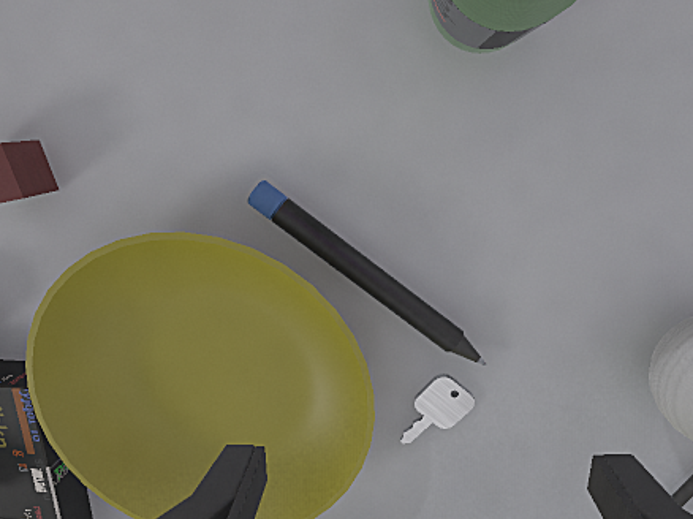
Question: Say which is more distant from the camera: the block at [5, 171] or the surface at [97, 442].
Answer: the surface at [97, 442]

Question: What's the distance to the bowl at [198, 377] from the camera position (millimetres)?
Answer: approximately 245 mm

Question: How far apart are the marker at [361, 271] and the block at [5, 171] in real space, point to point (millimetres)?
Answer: approximately 148 mm

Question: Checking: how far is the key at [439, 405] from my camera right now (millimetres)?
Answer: approximately 236 mm

